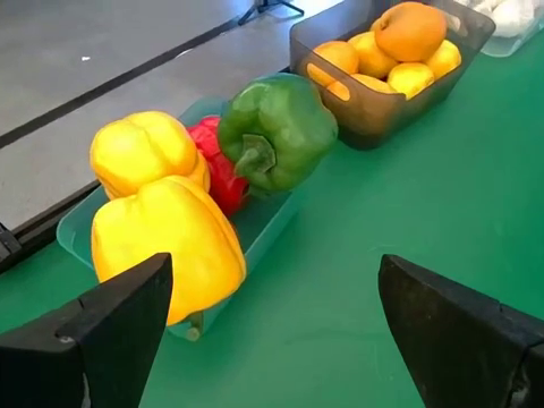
Compared with the fingertips, the teal bin located at (x=73, y=238) sits off to the side by 0.13 m to the left.
Right now, the green pepper located at (x=279, y=128) is 0.14 m from the gripper tips.
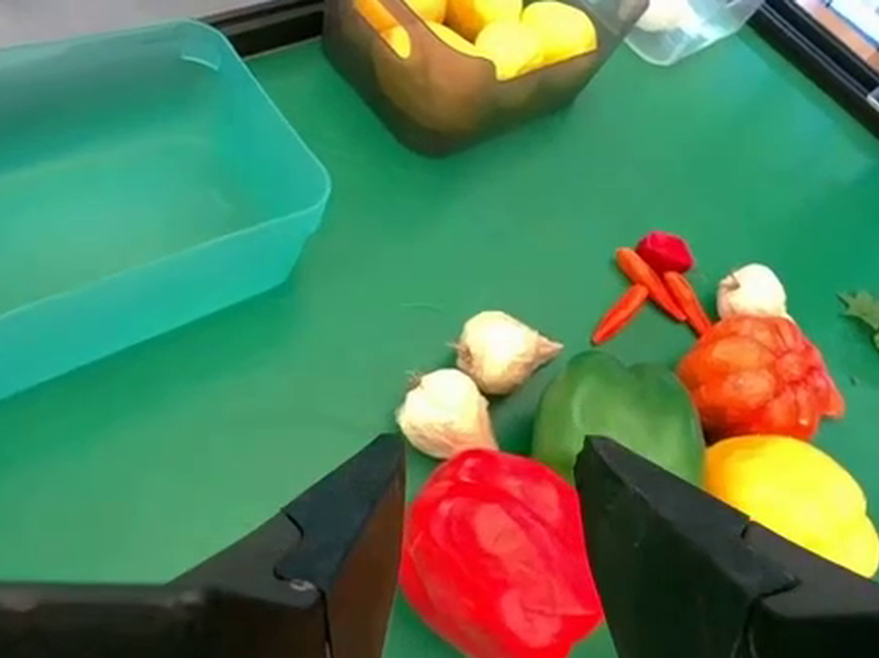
Compared with the fingertips, the yellow lemon located at (x=506, y=42) sits off to the side by 0.04 m to the right.
Right now, the red pepper located at (x=498, y=586) is 0.13 m from the gripper tips.
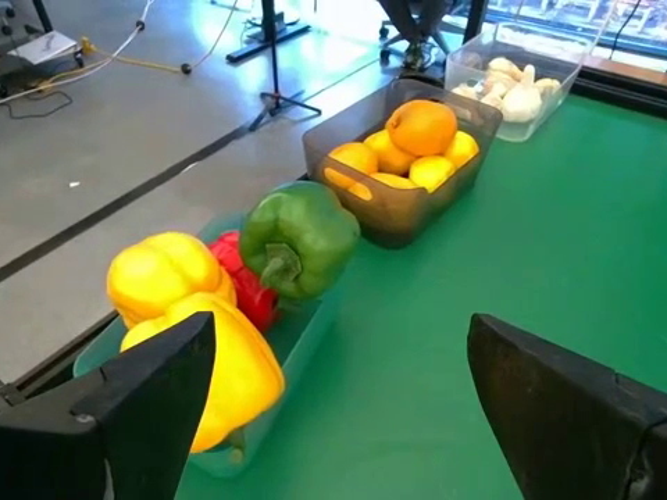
Right now, the green pepper located at (x=298, y=238) is 0.18 m from the gripper tips.
